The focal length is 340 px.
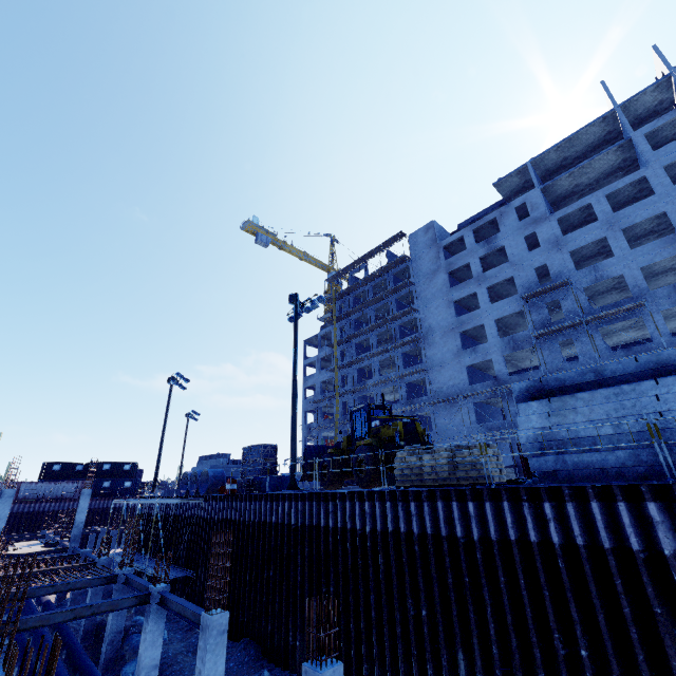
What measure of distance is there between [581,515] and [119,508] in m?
58.9

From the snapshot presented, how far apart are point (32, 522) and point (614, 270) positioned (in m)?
69.6

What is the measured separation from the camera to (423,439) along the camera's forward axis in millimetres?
15664

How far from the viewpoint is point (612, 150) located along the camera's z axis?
3173cm

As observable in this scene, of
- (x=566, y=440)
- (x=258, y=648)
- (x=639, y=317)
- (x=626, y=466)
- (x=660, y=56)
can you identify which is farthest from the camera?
(x=660, y=56)

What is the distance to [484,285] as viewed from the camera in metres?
37.3

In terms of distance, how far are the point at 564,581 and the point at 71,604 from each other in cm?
2907

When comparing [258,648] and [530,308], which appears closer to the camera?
[258,648]

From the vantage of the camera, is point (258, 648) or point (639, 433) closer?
point (639, 433)

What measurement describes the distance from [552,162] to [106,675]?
53.4 metres

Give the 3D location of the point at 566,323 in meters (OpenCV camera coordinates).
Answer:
(19.51, -1.22, 28.84)

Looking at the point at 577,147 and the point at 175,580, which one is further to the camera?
the point at 577,147

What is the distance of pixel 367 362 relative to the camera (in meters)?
47.3

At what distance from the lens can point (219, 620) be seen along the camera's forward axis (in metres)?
10.1

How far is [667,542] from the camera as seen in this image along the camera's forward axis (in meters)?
6.77

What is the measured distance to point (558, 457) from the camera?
8.98 metres

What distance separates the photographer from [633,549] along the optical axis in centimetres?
708

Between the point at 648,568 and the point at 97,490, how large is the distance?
62334 millimetres

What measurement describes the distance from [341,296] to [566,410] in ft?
152

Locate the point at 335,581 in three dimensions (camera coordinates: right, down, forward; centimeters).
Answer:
(-10, 902, 1252)

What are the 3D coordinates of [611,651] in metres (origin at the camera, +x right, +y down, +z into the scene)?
(5.61, 6.43, 6.94)

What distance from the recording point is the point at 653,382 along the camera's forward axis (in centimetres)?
805

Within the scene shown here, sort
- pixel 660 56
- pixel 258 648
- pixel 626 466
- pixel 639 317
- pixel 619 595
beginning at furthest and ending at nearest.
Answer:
pixel 660 56 > pixel 639 317 > pixel 258 648 > pixel 626 466 > pixel 619 595
